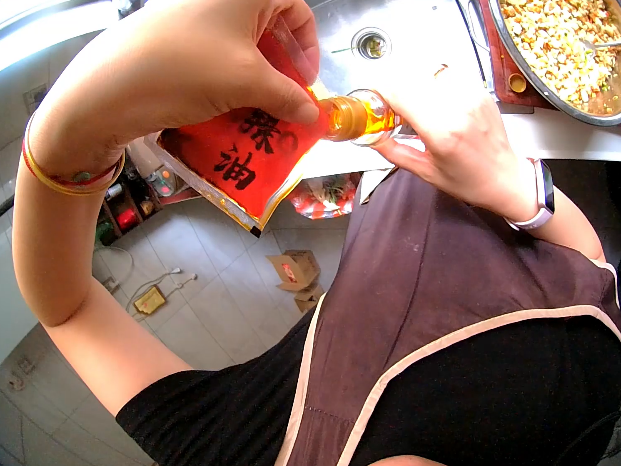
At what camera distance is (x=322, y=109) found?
13.7 centimetres

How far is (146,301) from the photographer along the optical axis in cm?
113.5

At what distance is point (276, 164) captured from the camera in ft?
0.45

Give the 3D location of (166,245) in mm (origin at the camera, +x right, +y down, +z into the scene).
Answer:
(-794, 73, 1262)

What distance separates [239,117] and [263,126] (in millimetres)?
16

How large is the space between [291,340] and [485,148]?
243 millimetres

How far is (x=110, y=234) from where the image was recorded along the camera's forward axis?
93.6 cm

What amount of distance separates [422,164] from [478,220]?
0.293 feet

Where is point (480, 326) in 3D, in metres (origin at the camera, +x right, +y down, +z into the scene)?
(0.119, 0.067, 0.143)

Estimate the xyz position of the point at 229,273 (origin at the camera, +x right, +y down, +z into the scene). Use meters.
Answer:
(-0.526, 0.262, 1.597)

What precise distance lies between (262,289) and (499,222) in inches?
68.43

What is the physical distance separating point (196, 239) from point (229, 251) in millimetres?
258

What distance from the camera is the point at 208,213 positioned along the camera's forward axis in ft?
4.79

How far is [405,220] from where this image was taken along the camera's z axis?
27.1 centimetres

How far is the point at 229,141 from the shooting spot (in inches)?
4.40

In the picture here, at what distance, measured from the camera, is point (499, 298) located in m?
0.15

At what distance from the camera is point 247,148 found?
0.12 meters
